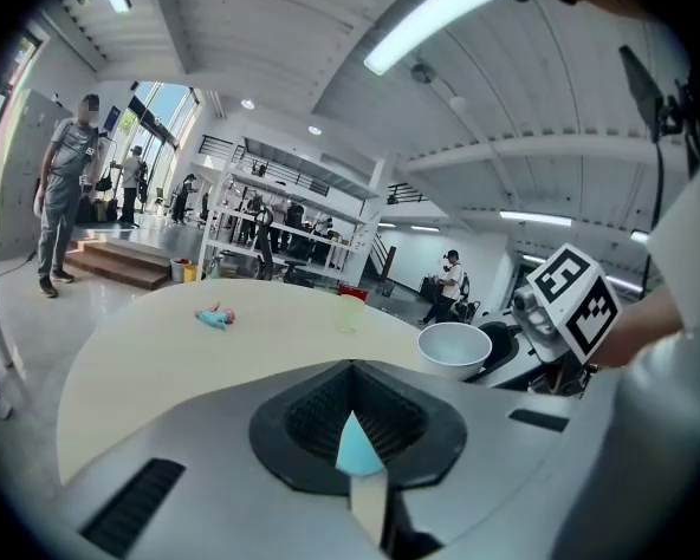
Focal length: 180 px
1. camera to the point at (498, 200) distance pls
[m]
2.691 meters
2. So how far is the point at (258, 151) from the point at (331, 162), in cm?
698.8 centimeters
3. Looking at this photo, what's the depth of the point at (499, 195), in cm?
254.0 centimeters
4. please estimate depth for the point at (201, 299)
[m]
0.400 meters
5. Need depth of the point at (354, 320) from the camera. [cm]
54.8 centimeters
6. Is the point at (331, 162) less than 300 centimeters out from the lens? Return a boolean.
False
